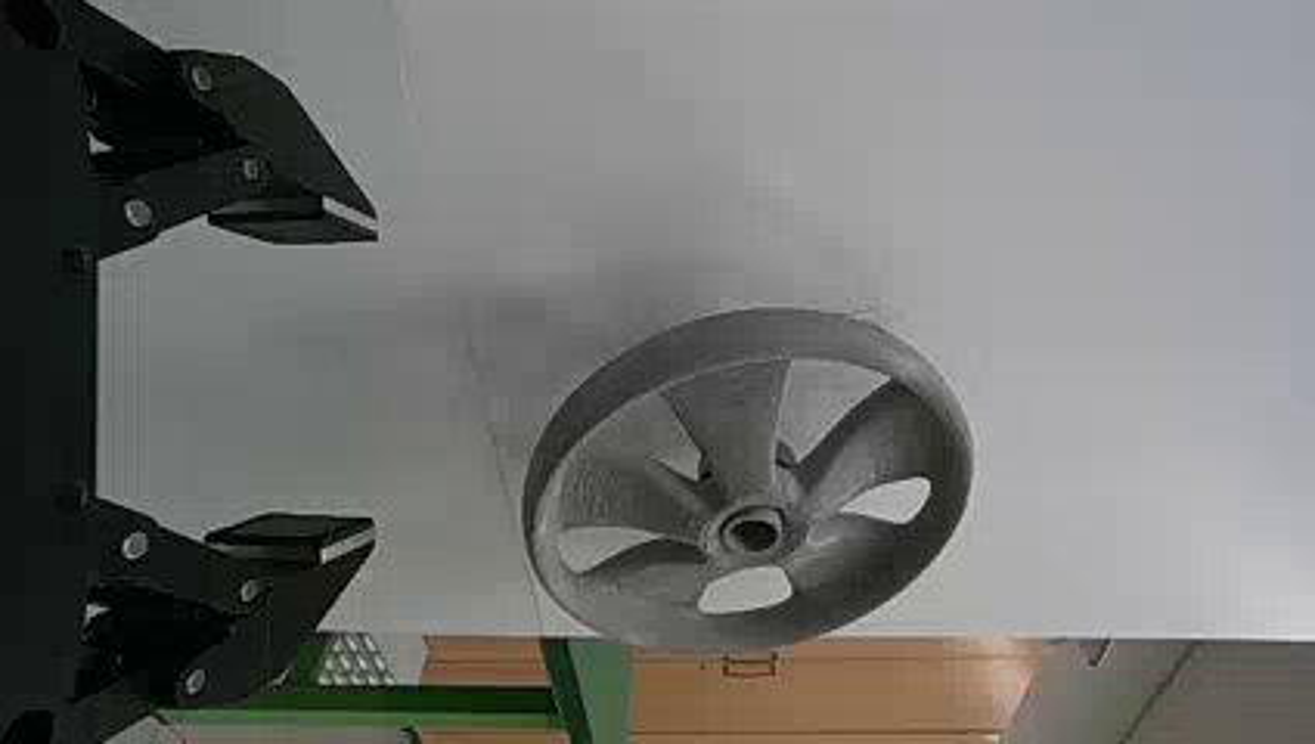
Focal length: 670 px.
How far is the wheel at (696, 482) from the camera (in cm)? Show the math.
Physical size ~ 26.8 cm
Edges: (525, 482), (969, 482)
Apparent size = 969 - 525 = 444 px
Depth = focal length * physical size / apparent size = 670 * 26.8 / 444 = 40.4 cm
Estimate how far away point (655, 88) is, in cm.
38.0
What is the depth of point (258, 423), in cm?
53.5
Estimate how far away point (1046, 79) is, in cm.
37.0
